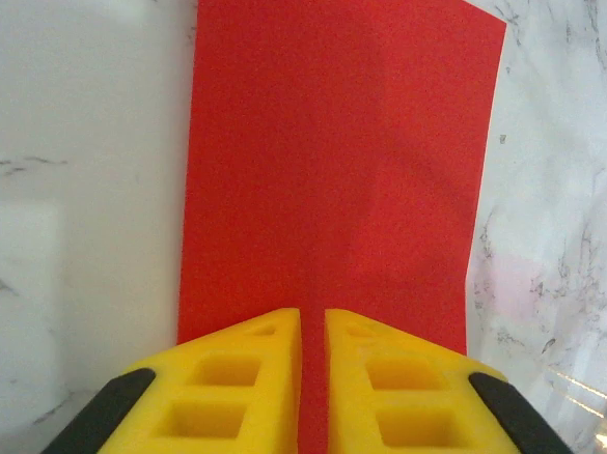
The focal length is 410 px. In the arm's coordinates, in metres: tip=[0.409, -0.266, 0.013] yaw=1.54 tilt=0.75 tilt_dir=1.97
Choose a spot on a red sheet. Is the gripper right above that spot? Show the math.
Red sheet: pixel (345, 76)
Where the gripper would land: (310, 329)
Offset right in the picture ≈ 0.008 m
Offset up in the picture ≈ 0.057 m
Picture right, in the arm's axes = (cos(yaw), sin(yaw)) = (cos(1.54), sin(1.54)) = (0.031, 1.000)
Picture up, in the arm's axes = (-sin(yaw), cos(yaw)) = (-1.000, 0.031)
Move = offset right · picture right + offset up · picture up = 0.008 · (0.031, 1.000) + 0.057 · (-1.000, 0.031) = (-0.057, 0.010) m
Target = tip + move = (0.409, -0.266) + (-0.057, 0.010) = (0.352, -0.256) m
Distance to move = √((-0.057)² + 0.010²) = 0.058 m
Lined up (within 0.02 m)? 0.058 ≥ 0.02, so no
